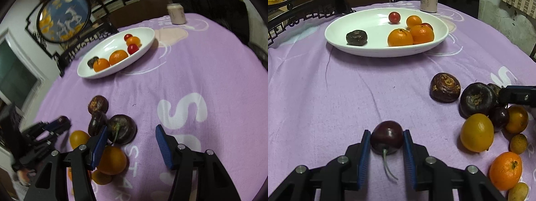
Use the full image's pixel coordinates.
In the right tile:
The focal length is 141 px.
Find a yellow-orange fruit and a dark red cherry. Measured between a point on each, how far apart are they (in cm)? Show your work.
Yellow-orange fruit: pixel (477, 132), depth ≈ 10.1 cm
Dark red cherry: pixel (386, 136), depth ≈ 10.5 cm
Difference across the image ≈ 7.9 cm
Depth difference = 10.5 − 10.1 = 0.4 cm
Total distance = √(difference across the image² + depth difference²) = √(7.9² + 0.4²) = 7.9 cm
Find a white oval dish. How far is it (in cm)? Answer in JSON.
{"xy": [363, 21], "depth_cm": 32.6}
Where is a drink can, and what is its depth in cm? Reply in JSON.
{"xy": [428, 1], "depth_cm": 39.4}
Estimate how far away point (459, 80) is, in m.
0.184
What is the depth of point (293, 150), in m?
0.121
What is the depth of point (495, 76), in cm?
18.7
